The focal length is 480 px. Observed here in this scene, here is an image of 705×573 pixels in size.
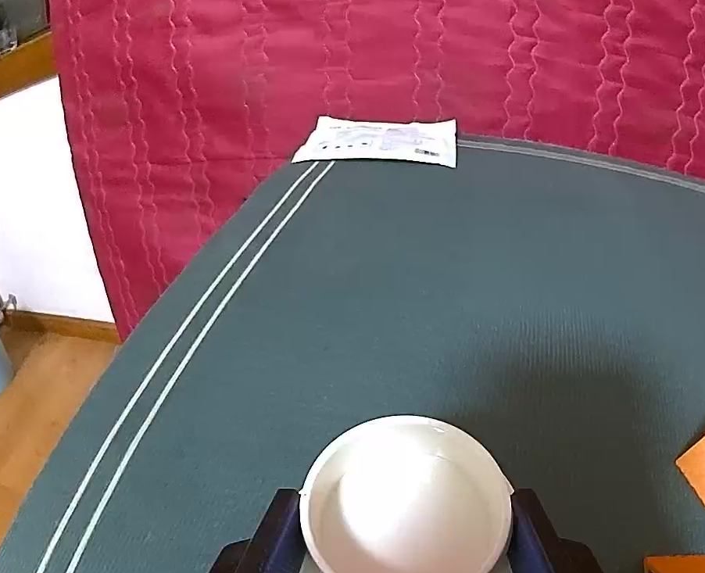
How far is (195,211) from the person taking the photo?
65.3cm

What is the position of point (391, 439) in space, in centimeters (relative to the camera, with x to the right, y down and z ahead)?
(0.9, 3.8, 11.4)

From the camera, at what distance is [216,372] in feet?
0.72

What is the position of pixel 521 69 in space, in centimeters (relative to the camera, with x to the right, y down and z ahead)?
(17.2, -24.2, 46.1)

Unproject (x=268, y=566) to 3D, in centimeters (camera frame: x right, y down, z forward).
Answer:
(-1.8, 5.3, 8.1)

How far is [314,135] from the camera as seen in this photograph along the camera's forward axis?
47.9 centimetres

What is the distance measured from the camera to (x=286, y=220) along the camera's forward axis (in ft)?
1.12

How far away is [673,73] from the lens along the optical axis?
16.19 inches

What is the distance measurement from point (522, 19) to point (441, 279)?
1.157 feet

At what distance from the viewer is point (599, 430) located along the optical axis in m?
0.18

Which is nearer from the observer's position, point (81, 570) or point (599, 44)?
point (81, 570)

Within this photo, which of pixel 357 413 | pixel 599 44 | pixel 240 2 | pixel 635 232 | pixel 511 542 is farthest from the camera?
pixel 240 2

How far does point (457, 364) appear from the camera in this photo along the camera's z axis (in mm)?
215

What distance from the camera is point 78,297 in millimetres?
1334

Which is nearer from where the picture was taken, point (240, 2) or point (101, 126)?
point (240, 2)

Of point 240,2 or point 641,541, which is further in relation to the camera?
point 240,2

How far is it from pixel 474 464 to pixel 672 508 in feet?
0.35

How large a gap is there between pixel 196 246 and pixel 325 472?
62.4 centimetres

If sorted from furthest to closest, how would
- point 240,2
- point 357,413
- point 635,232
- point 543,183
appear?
1. point 240,2
2. point 543,183
3. point 635,232
4. point 357,413

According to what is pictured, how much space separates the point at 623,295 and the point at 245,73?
0.48 metres

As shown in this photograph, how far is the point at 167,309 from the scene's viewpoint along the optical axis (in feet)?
0.86

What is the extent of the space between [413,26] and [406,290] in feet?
1.17

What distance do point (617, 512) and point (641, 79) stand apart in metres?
0.48
